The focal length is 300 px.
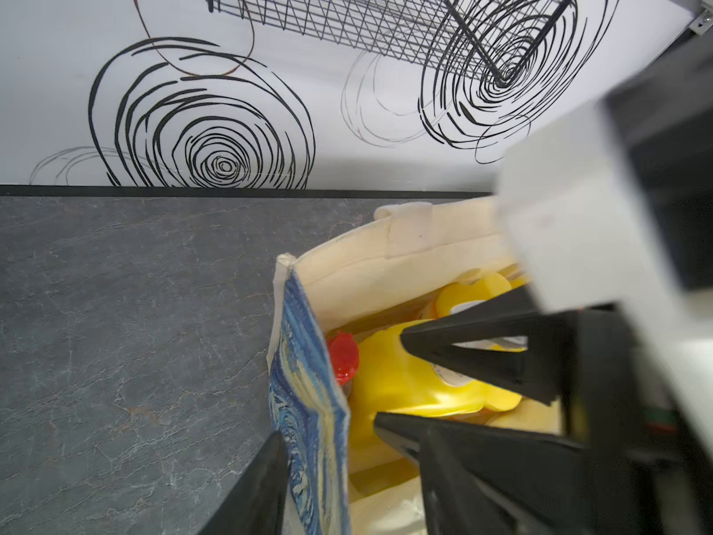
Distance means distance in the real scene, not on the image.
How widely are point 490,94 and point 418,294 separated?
0.453 metres

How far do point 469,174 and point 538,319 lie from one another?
2.152 ft

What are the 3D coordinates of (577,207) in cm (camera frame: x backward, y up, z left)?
(-5.0, 0.9, -3.6)

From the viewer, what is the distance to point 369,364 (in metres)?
0.227

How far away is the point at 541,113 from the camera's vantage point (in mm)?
613

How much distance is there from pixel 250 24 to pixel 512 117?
50.0cm

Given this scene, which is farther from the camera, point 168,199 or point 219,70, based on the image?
point 168,199

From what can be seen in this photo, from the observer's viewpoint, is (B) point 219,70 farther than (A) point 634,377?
Yes

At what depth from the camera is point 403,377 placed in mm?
213

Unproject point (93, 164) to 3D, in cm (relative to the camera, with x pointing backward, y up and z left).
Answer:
(-42.7, 13.9, 37.8)

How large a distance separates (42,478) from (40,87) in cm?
39.5

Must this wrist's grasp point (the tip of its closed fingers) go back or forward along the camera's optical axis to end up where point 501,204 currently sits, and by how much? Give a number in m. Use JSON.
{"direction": "back", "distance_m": 0.036}

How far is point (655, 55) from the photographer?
56.3 centimetres

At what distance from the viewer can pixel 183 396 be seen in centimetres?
33.8

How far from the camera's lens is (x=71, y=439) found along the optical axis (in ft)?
0.953

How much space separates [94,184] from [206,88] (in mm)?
225

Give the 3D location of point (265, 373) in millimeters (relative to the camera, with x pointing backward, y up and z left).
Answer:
(-378, -126, 115)

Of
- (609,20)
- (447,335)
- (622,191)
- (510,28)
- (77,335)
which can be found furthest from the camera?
(609,20)

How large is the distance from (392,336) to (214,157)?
41.8 centimetres

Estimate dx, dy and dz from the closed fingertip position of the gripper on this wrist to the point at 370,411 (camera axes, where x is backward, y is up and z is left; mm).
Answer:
(-128, -49, -11)

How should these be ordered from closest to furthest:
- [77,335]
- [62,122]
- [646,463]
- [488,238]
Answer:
[646,463]
[488,238]
[77,335]
[62,122]

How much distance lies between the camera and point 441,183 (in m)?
0.697

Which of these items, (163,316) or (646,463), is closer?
(646,463)

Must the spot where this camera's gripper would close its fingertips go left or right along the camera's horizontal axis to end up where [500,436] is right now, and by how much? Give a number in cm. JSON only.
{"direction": "right", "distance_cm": 4.7}

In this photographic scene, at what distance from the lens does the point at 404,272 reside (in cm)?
23.4

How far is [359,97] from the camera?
1.563 feet

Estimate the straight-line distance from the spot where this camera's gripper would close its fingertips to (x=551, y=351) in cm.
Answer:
9.2
